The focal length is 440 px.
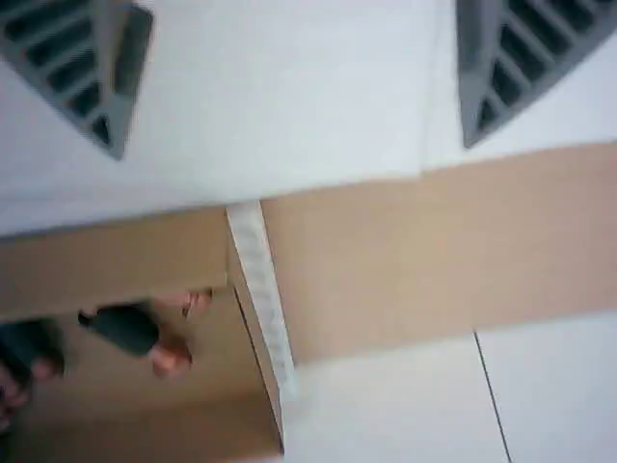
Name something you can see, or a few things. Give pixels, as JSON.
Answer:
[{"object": "box", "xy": [254, 289]}, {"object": "sleeved bolt", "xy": [131, 327]}]

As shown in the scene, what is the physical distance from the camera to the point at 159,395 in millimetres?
296
